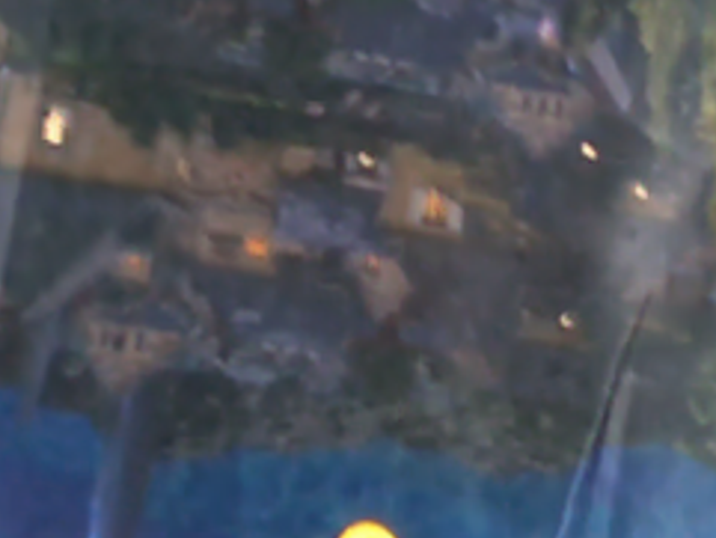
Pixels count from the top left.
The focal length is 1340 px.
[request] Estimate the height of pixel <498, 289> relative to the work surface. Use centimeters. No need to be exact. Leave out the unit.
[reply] 0
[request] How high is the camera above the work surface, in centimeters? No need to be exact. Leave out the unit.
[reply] 30
